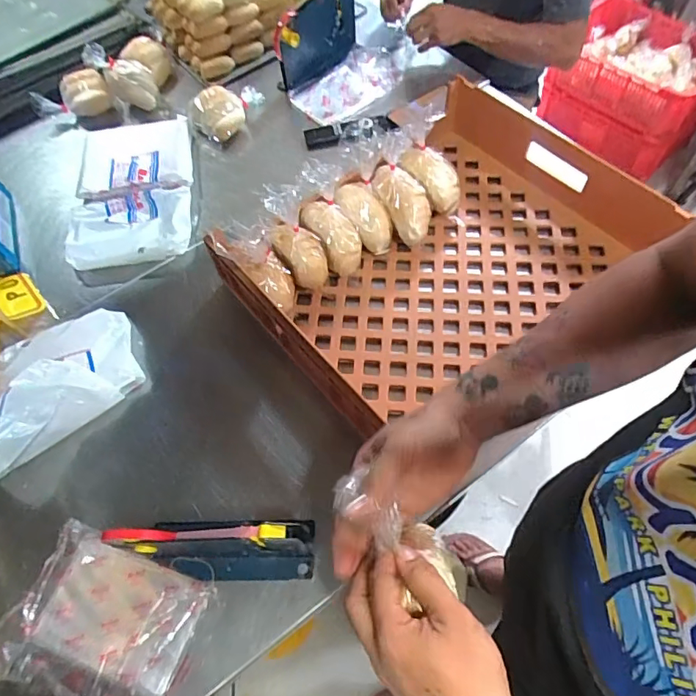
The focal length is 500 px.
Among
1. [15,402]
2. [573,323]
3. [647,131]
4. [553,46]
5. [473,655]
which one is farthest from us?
[647,131]

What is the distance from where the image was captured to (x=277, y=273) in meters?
0.719

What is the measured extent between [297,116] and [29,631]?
3.069ft

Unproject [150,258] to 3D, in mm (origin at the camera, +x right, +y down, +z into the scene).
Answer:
(-332, -150, 839)

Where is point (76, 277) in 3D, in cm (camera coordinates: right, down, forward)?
(-46.0, -11.9, 84.8)

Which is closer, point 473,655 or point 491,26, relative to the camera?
point 473,655

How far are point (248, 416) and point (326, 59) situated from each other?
79.3cm

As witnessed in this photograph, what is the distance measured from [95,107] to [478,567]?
1306mm

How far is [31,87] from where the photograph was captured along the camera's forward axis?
3.319 feet

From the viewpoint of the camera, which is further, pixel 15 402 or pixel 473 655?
pixel 15 402

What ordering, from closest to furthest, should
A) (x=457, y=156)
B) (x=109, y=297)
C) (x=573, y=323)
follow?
(x=573, y=323) < (x=109, y=297) < (x=457, y=156)

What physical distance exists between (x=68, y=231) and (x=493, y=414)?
81.4 cm

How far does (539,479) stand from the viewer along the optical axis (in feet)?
4.192

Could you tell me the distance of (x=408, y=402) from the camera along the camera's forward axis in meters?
0.703

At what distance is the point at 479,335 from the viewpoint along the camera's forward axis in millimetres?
741

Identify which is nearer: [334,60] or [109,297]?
[109,297]

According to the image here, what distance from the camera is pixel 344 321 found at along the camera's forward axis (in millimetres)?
772

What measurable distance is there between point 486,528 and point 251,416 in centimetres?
79.3

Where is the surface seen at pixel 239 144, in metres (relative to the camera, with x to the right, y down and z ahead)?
(-0.220, -0.415, 1.017)

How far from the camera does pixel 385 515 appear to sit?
0.366 metres

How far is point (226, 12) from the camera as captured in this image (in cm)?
101.6

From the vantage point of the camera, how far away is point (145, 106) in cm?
103.7

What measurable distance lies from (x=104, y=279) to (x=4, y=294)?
0.159 metres
